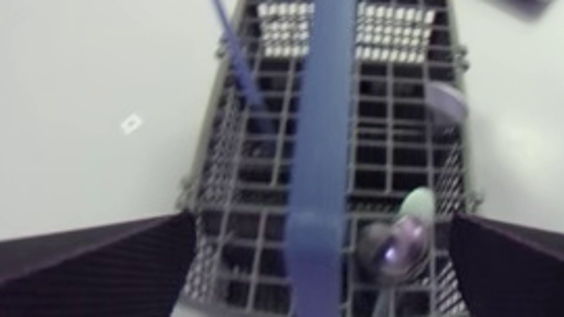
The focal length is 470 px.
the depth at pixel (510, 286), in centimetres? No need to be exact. About 8 cm.
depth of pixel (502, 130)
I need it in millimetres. About 377 mm.
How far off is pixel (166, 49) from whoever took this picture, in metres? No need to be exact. About 0.46 m.
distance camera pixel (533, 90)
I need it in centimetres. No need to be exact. About 39 cm.
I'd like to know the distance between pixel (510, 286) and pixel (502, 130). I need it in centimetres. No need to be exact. About 34 cm.
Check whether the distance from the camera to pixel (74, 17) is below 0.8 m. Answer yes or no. Yes.
